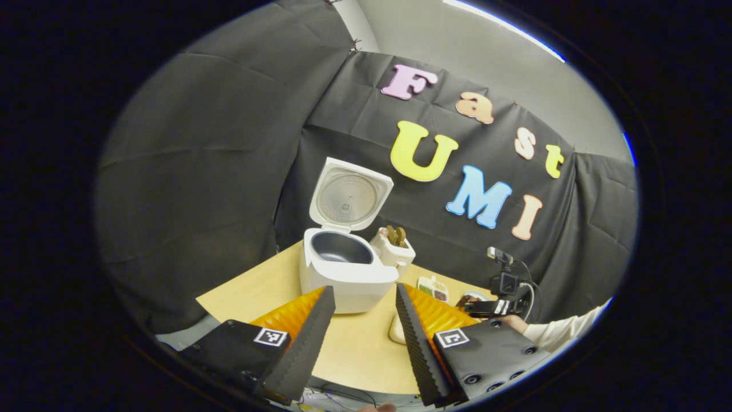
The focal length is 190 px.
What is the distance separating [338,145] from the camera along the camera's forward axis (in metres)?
0.97

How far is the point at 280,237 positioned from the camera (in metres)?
1.13

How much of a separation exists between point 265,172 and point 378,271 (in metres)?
0.77

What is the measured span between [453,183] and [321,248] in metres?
0.77

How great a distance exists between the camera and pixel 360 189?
621 mm

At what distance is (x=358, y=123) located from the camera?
934 mm

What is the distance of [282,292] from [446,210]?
35.15 inches

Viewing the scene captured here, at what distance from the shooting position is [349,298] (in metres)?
0.42

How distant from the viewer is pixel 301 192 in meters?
1.04

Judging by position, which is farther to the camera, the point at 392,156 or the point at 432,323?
the point at 392,156

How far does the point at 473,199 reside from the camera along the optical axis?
2.951 feet

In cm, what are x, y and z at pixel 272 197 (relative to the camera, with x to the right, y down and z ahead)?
(-53.3, -8.2, 93.6)

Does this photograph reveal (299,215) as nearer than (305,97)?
No

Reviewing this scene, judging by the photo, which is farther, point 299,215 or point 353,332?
point 299,215

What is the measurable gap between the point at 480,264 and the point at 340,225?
927 mm

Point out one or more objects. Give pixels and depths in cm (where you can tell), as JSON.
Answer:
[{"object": "white rice cooker", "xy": [349, 274], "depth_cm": 40.6}, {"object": "white sleeve", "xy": [552, 335]}]

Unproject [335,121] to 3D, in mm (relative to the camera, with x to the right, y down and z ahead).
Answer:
(-178, -590, 941)

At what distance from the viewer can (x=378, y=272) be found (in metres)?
0.46
